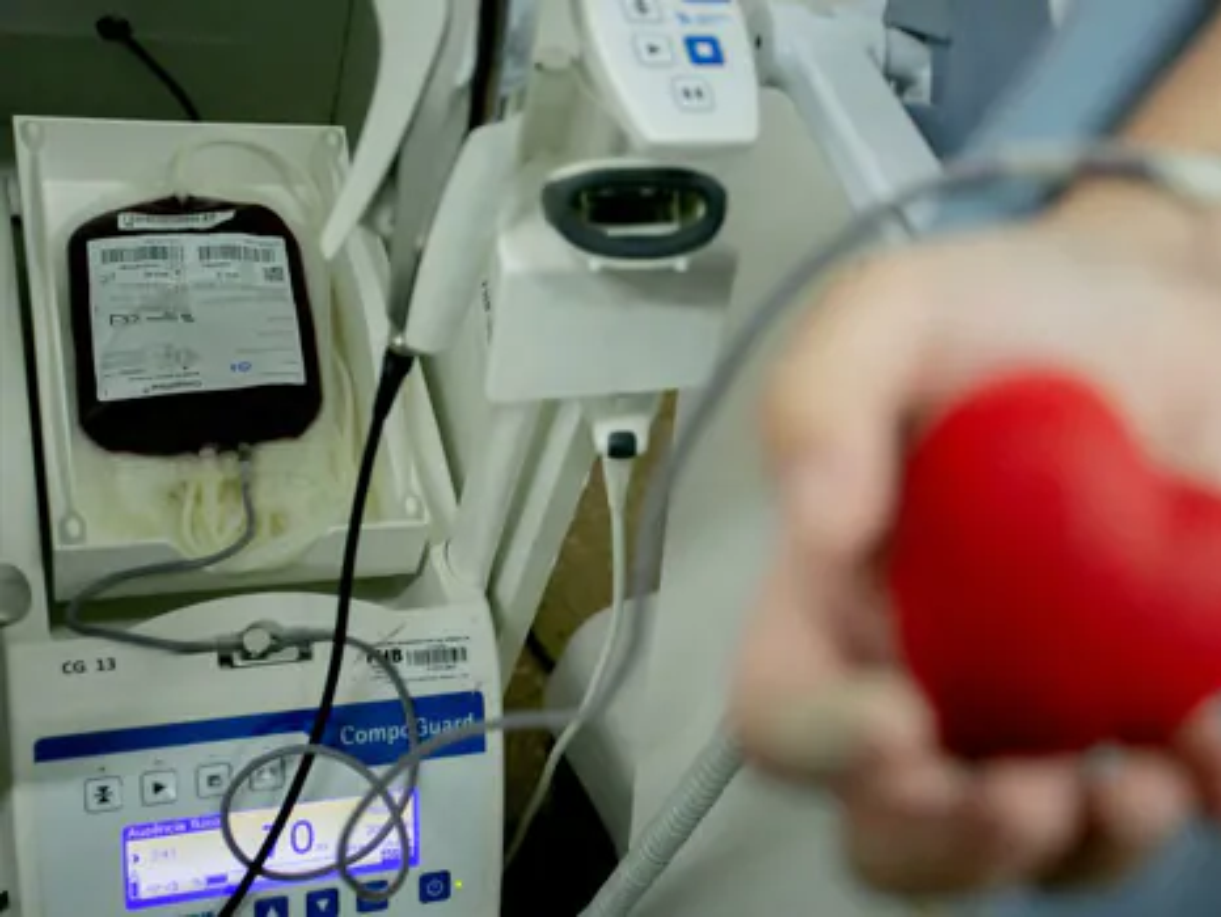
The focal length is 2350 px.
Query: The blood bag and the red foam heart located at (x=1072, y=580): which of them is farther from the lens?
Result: The blood bag.
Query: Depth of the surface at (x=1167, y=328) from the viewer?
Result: 54.9 cm.
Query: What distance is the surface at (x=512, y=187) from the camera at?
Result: 79.6 cm.
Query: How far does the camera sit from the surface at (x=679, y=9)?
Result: 76.8 cm.
